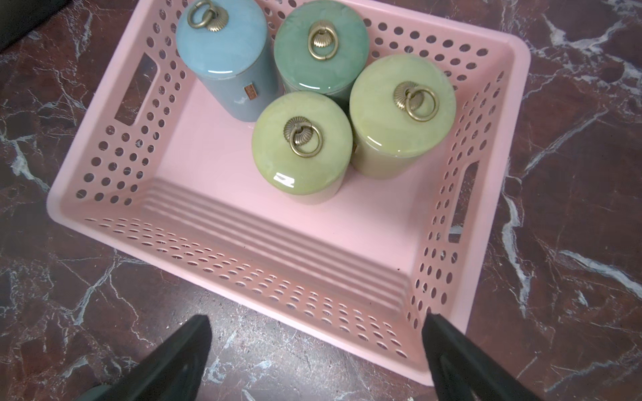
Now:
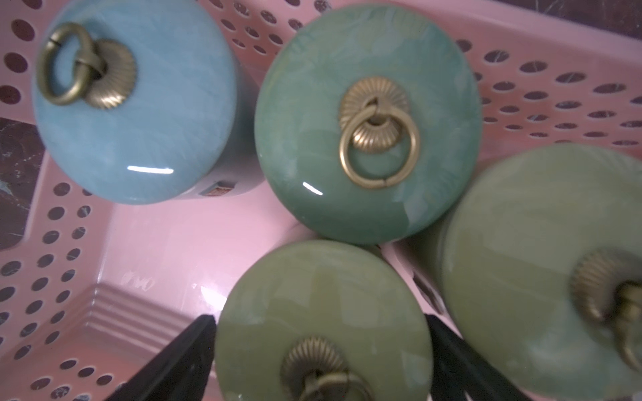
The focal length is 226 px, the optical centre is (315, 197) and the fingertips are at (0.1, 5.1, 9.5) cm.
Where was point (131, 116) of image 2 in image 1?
[223, 35]
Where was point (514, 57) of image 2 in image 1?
[390, 27]
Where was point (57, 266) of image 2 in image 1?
[142, 151]
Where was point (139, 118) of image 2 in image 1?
[226, 36]
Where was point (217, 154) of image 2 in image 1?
[256, 57]
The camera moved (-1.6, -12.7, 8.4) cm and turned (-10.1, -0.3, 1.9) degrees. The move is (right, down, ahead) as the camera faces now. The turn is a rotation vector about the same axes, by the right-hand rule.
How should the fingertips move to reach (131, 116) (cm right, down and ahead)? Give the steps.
In image 1: (223, 35)
Lens distortion: small, but non-square pixels can throw off triangulation
Estimated depth ≈ 7.7 cm
Right of the camera ≈ -6.3 cm
Down from the camera ≈ -2.6 cm
From the fingertips = (right, down, depth) - fingertips = (-6.3, -2.6, 7.7) - (0.1, 5.1, 9.5) = (-6.4, -7.7, -1.8) cm
Would the fingertips close on that exact spot? no
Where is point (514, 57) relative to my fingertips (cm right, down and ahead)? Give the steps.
In image 1: (390, 27)
Lens distortion: small
With the camera's turn undone = (390, 27) rotated by (10.1, 0.3, -1.9) degrees = (397, -49)
Shift in x = 397 - 514 = -117 px
Pixels from centre = 397 - 315 = 82 px
Depth = (focal length · move right - pixels from centre · move ahead) / shift = (226 · (-1.6) - 82 · 8.4) / (-117) = (-361.6 - 688.8) / (-117) = -1050.4 / (-117) = 9.0 cm
Right of the camera ≈ 7.9 cm
Down from the camera ≈ -5.2 cm
From the fingertips = (right, down, depth) - fingertips = (7.9, -5.2, 9.0) - (0.1, 5.1, 9.5) = (7.8, -10.3, -0.5) cm
Would the fingertips close on that exact spot? no
